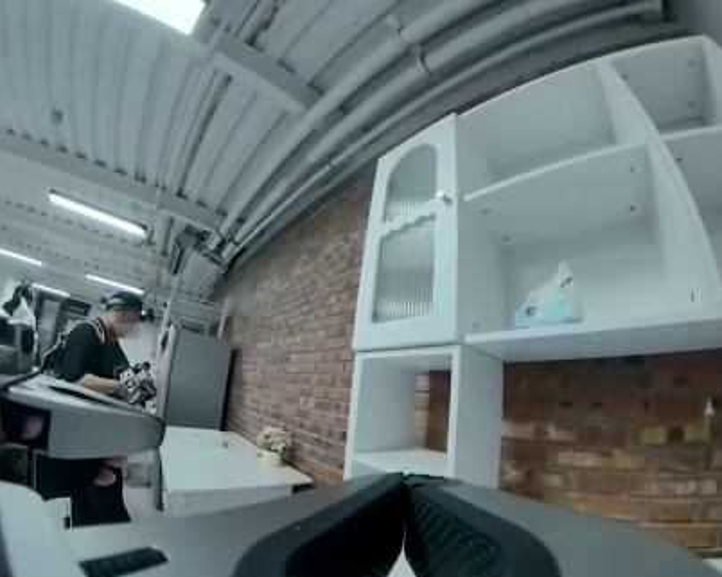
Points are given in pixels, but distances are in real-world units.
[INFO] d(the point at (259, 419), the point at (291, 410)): 452 millimetres
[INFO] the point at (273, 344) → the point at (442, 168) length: 1546 millimetres
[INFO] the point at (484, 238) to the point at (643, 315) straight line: 403 millimetres
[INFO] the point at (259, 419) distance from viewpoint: 1647 millimetres
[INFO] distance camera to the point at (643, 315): 387 millimetres
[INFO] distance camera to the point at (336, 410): 1108 millimetres
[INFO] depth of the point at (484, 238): 613 millimetres
